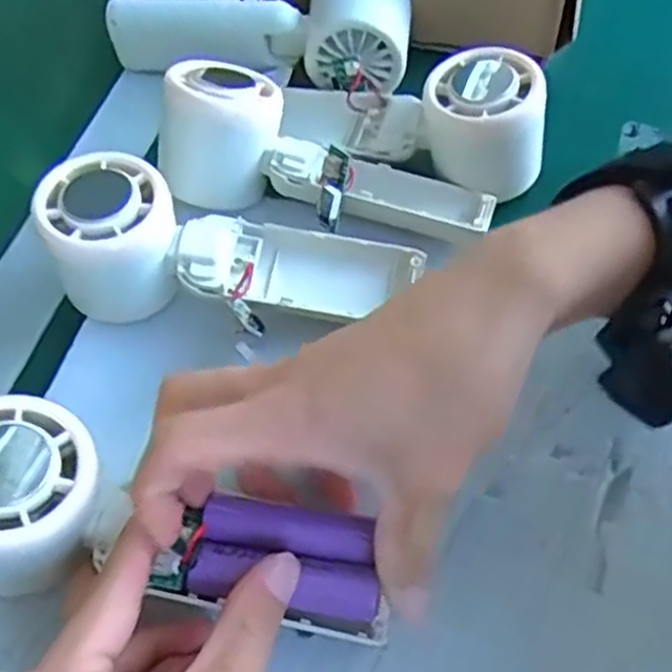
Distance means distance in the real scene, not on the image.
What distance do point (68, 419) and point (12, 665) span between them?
9.2 cm

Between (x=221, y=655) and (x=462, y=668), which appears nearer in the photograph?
(x=221, y=655)

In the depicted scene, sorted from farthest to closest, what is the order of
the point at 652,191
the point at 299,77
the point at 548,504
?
the point at 299,77 → the point at 548,504 → the point at 652,191

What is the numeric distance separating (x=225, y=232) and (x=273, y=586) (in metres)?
0.168

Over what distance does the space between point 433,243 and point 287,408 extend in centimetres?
15.5

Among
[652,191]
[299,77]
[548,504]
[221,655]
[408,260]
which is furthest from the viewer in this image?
[299,77]

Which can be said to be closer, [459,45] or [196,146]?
[196,146]

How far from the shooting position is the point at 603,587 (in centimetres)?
28.5

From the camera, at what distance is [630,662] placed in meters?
0.269

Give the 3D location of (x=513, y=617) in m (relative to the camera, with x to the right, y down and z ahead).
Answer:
(0.064, 0.102, 0.282)

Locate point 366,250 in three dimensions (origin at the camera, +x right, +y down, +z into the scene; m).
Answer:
(0.014, -0.039, 0.359)

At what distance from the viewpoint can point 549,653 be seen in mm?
273

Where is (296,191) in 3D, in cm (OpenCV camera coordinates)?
(-1.9, -6.8, 37.3)

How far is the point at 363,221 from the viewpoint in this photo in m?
0.372

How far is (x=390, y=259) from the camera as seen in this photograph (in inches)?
14.12

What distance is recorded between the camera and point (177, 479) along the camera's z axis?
24.7 cm

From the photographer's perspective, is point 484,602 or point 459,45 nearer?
point 484,602

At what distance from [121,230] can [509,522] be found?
19.3 centimetres

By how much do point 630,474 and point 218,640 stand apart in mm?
173

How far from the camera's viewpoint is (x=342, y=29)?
1.347 feet

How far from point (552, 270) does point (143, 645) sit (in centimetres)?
18.6

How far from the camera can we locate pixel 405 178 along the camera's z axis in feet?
1.296

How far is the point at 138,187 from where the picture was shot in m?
0.333
